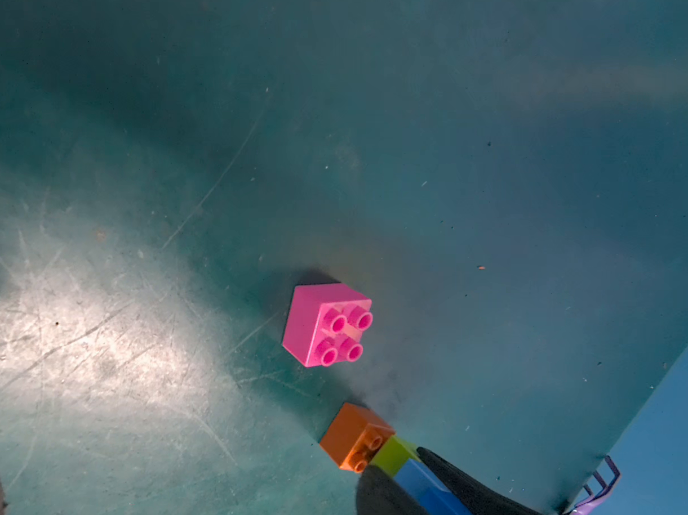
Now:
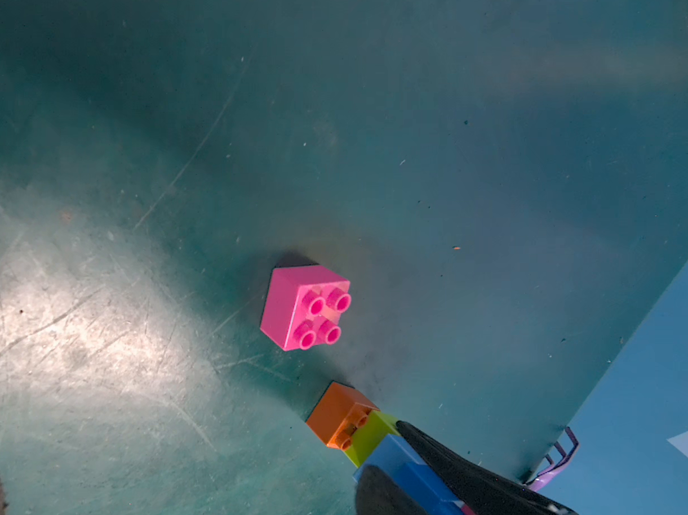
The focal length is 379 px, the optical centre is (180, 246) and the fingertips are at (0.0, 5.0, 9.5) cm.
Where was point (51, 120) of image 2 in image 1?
[90, 148]
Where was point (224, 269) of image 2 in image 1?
[247, 287]
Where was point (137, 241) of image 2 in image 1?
[165, 258]
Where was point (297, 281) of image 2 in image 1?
[318, 299]
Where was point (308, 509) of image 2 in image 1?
out of view
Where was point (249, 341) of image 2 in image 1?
[271, 356]
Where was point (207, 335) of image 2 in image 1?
[230, 349]
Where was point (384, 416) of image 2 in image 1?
[403, 441]
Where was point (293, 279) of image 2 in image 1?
[315, 296]
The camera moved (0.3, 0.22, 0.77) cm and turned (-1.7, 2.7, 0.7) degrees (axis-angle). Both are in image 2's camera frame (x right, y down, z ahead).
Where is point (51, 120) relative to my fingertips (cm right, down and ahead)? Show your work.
In image 1: (90, 148)
Lens distortion: small
Without the rotation = (90, 148) rotated by (1.7, -2.7, -0.7) degrees = (69, 136)
Shift in x = 69 - 51 = 18 px
Pixels from centre = 69 - 180 = -111 px
Depth = (focal length * move right - pixels from centre * move ahead) / shift = (379 * 0.3 - (-111) * 0.77) / 18 = (113.7 - (-85.47)) / 18 = 199.17 / 18 = 11.1 cm
Right of the camera ~ -3.8 cm
Down from the camera ~ -3.5 cm
From the fingertips = (right, down, depth) - fingertips = (-3.8, -3.5, 11.1) - (0.0, 5.0, 9.5) = (-3.8, -8.5, 1.6) cm
If I closed now, would that point be between the fingertips? no
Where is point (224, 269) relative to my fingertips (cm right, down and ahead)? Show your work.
In image 1: (247, 287)
Lens distortion: small
Without the rotation = (247, 287) rotated by (1.7, -2.7, -0.7) degrees = (229, 275)
Shift in y = 275 - 269 = 6 px, too small to triangulate
Depth by eye ~ 16.6 cm
Right of the camera = (x - centre x) * depth / focal length = (224 - 180) * 16.6 / 379 = 1.9 cm
Down from the camera = (y - centre y) * depth / focal length = (269 - 246) * 16.6 / 379 = 1.0 cm
From the fingertips = (right, down, depth) - fingertips = (1.9, 1.0, 16.6) - (0.0, 5.0, 9.5) = (1.9, -4.0, 7.1) cm
If I closed now, would that point be between the fingertips? no
